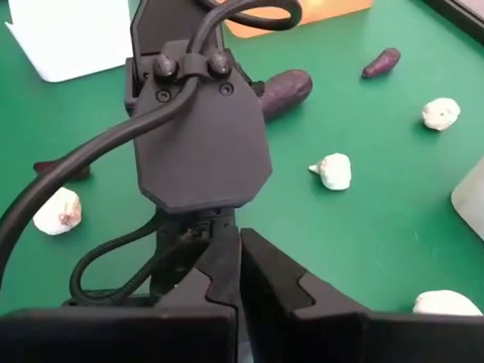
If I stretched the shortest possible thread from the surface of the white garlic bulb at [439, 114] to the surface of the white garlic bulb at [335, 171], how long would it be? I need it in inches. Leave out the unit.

4.9

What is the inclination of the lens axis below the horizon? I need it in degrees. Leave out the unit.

57

